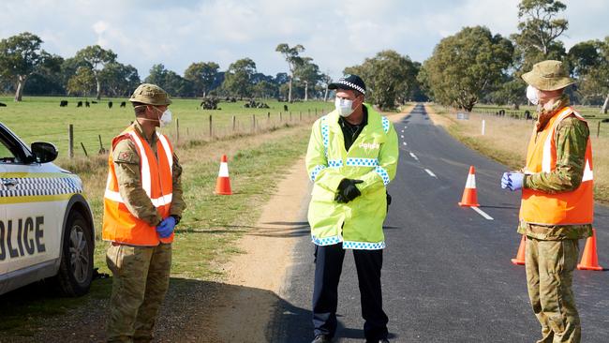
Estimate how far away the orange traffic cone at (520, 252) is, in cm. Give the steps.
Edges: (522, 235), (521, 265)
Real size: about 37.8 cm
Apparent size = sqrt((522 - 521)^2 + (265 - 235)^2) = 30 px
Focal length: about 620 px
Distance from the camera = focal length * real size / apparent size = 620 * 37.8 / 30 = 781.2 cm
